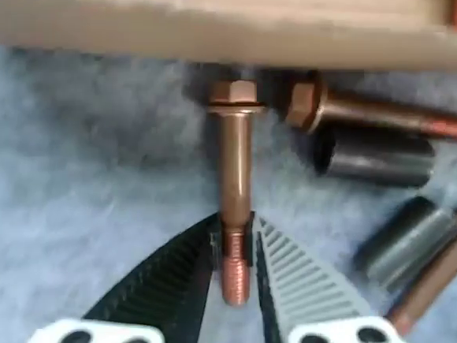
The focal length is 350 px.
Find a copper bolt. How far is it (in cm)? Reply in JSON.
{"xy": [234, 102], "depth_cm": 10.2}
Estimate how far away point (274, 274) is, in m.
0.095
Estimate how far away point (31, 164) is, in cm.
10.8
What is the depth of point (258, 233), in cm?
11.2
